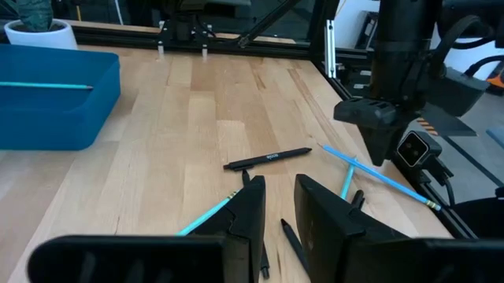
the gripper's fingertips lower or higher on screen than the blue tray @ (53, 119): lower
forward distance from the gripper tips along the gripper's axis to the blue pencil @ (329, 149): 11 inches
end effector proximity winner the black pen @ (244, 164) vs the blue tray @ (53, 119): the black pen
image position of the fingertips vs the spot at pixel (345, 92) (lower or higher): lower
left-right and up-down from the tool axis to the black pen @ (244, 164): left by 1 inch and down by 4 inches
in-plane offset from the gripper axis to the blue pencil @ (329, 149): right by 4 inches and down by 4 inches
